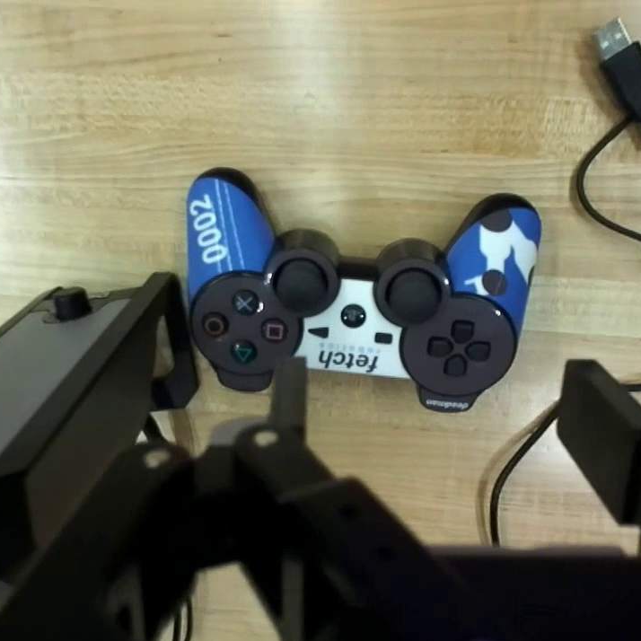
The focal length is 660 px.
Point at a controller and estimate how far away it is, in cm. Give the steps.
Position in the image: (408, 315)
Edge pixels: (188, 276), (524, 307)
Size in pixels = sqrt((524 - 188)**2 + (307 - 276)**2) = 337 px
True size ~ 13.8 cm
Depth = focal length * true size / size in pixels = 660 * 13.8 / 337 = 27.0 cm
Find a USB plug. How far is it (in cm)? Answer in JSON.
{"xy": [624, 65], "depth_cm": 26.7}
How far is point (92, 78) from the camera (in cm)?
29.5
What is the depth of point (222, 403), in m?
0.335
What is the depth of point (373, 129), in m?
0.294
